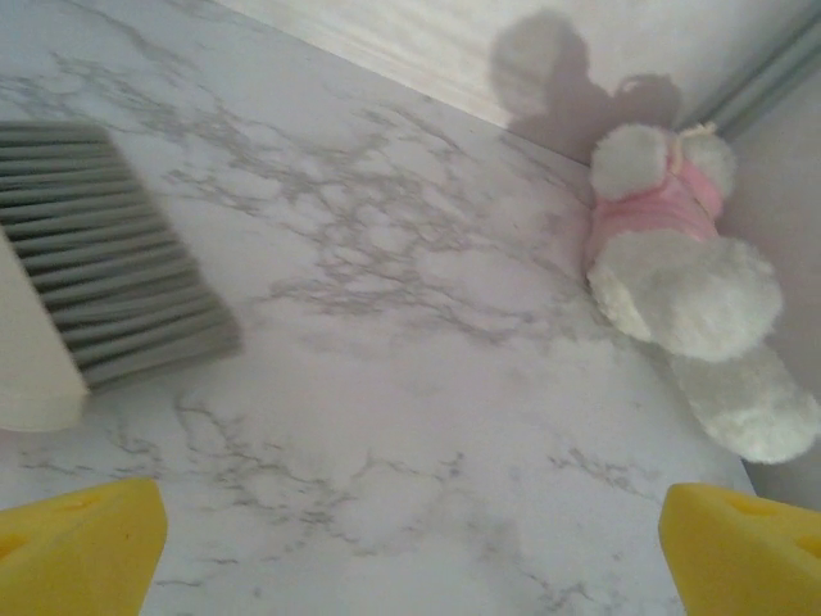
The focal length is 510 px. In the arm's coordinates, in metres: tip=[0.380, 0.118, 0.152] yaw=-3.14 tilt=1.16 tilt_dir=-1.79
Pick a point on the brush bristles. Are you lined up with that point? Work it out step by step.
Brush bristles: at (109, 276)
Spot straight below the gripper: (249, 611)
Offset right in the image ≈ -0.089 m
Offset up in the image ≈ 0.113 m
Image right, in the arm's axes = (cos(yaw), sin(yaw)) = (cos(-3.14), sin(-3.14)) = (-1.000, -0.002)
Image up, in the arm's axes = (-sin(yaw), cos(yaw)) = (0.002, -1.000)
Move = offset right × image right + offset up × image up = -0.089 × (-1.000, -0.002) + 0.113 × (0.002, -1.000) = (0.089, -0.113) m
New position = tip + move = (0.380, 0.118) + (0.089, -0.113) = (0.469, 0.005) m
Distance to move = √(0.089² + (-0.113)²) = 0.144 m
Lined up (within 0.02 m)? 0.144 ≥ 0.02, so no
